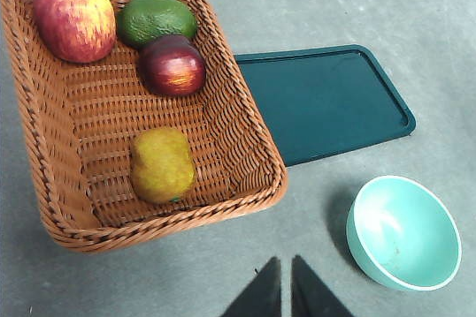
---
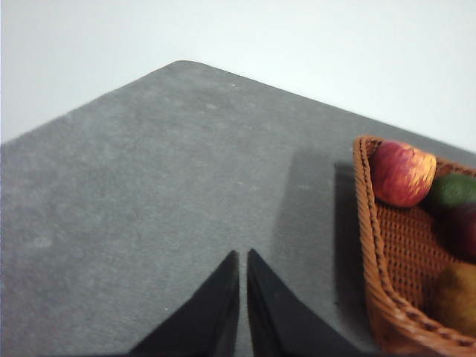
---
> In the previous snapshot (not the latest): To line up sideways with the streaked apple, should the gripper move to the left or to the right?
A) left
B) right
A
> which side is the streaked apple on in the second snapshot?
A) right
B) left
A
